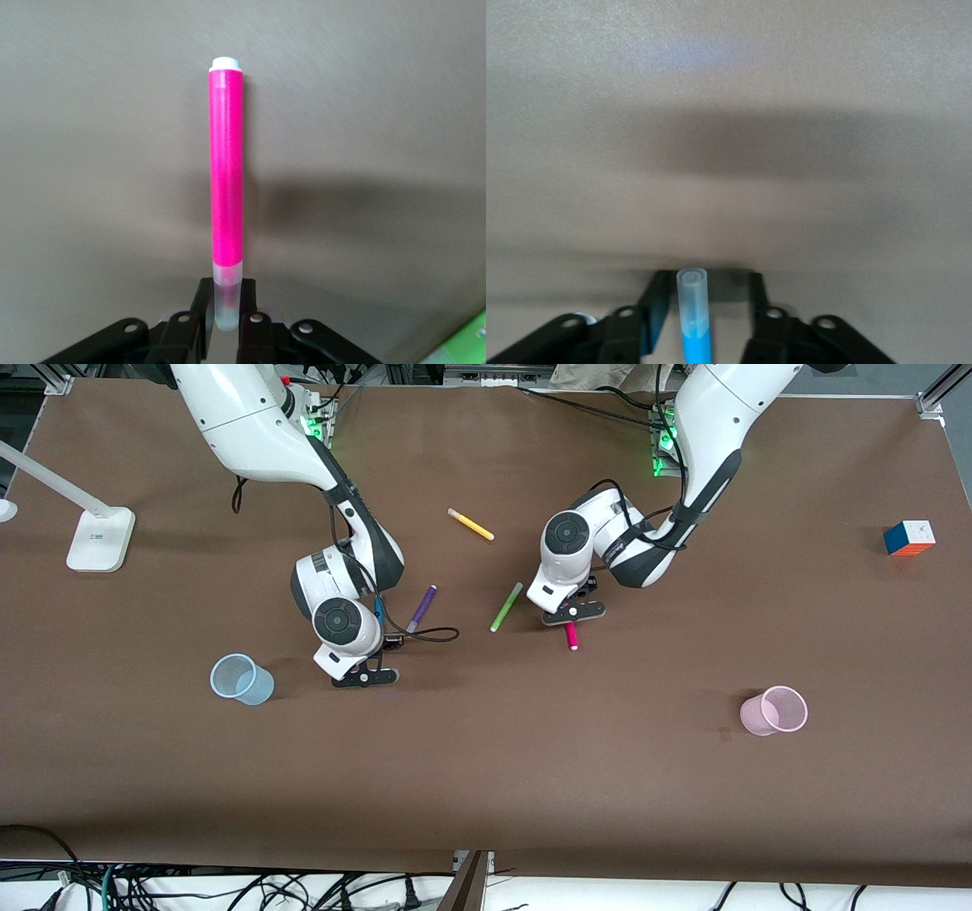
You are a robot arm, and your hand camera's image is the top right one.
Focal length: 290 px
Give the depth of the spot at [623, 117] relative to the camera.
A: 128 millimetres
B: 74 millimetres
A
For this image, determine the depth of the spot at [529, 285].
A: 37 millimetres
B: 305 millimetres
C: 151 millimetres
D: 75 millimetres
C
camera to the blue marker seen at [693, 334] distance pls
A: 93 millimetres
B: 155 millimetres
B
